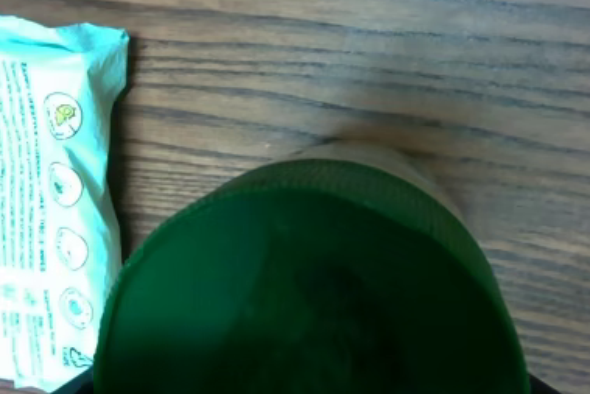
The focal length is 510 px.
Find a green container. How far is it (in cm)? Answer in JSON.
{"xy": [312, 365], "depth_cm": 6.8}
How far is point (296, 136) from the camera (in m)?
0.152
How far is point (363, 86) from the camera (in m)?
0.146
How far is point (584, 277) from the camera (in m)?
0.144
